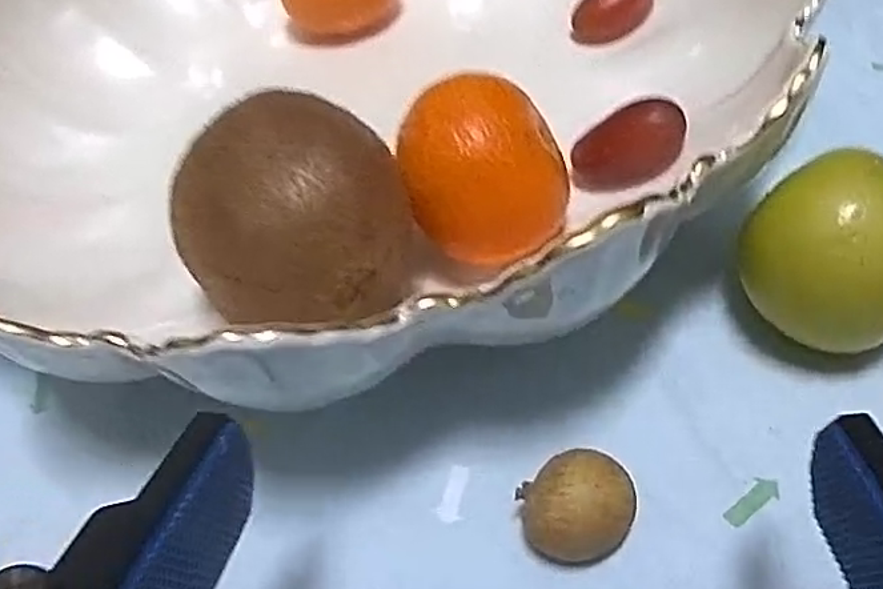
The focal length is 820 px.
> Which is more compact in actual size, the small brown fruit located at (578,503) or the green apple located at (838,255)?
small brown fruit
> To land on the small brown fruit located at (578,503), should the green apple located at (838,255) move up or down on screen?
down
> Which horizontal direction in the frame leads the small brown fruit located at (578,503) to the kiwi located at (289,213)?
left
> Holding the camera still, in which sideways direction must the green apple located at (838,255) be moved to be centred in the image?
left
> Would getting the kiwi located at (289,213) to the white scalloped bowl located at (89,57) involve moving it closer to the camera or farther from the camera?
farther
> To reach the white scalloped bowl located at (89,57), which way would the small brown fruit located at (578,503) need to slide across the image, right or left?
left
> i need to know: does the small brown fruit located at (578,503) go farther from the camera or closer to the camera when it's moved to the white scalloped bowl located at (89,57)?
farther
